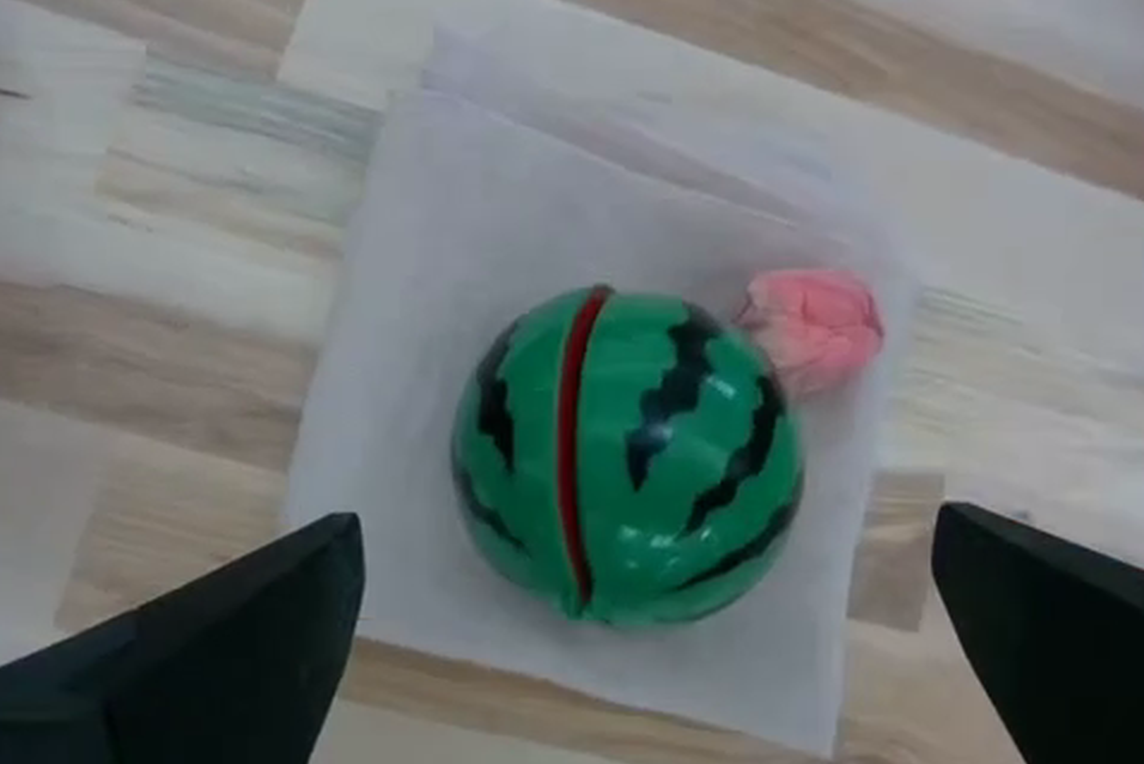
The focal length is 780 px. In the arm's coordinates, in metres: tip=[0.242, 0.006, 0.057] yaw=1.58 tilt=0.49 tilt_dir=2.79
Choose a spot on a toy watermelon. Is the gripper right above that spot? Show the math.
Toy watermelon: pixel (623, 456)
Going straight down, the gripper lands at: (636, 540)
Gap right in the picture ≈ -0.003 m
Gap up in the picture ≈ 0.012 m
Picture right, in the arm's axes = (cos(yaw), sin(yaw)) = (cos(1.58), sin(1.58)) = (-0.009, 1.000)
Picture up, in the arm's axes = (-sin(yaw), cos(yaw)) = (-1.000, -0.009)
Move = gap right × picture right + gap up × picture up = -0.003 × (-0.009, 1.000) + 0.012 × (-1.000, -0.009) = (-0.012, -0.003) m
New position = tip + move = (0.242, 0.006) + (-0.012, -0.003) = (0.230, 0.003) m
Length of the move = √((-0.012)² + (-0.003)²) = 0.012 m
Lined up (within 0.02 m)? 0.012 < 0.02, so yes
